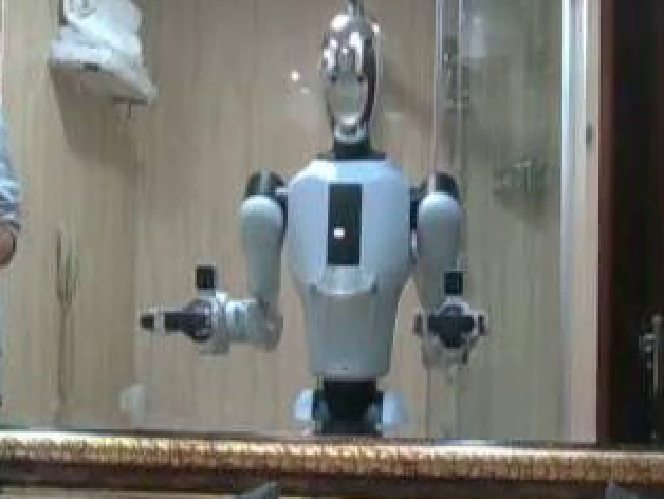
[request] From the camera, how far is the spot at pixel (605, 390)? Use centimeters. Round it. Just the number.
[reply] 153
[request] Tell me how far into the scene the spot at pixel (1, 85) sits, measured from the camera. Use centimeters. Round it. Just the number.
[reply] 207
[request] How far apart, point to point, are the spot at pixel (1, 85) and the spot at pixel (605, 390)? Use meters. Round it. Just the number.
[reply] 1.75
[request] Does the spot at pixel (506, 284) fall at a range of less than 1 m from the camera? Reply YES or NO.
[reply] NO.
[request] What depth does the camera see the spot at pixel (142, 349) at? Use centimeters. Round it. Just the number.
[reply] 264
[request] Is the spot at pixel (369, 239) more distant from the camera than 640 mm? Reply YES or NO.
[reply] YES.
